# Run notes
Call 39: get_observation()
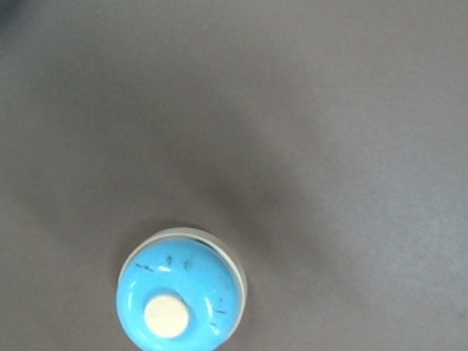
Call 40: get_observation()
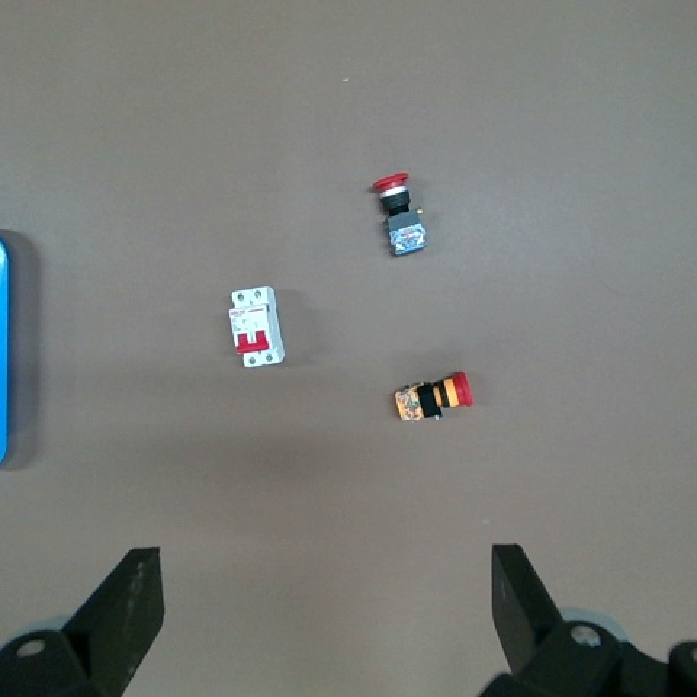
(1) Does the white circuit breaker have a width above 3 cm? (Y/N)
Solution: Y.
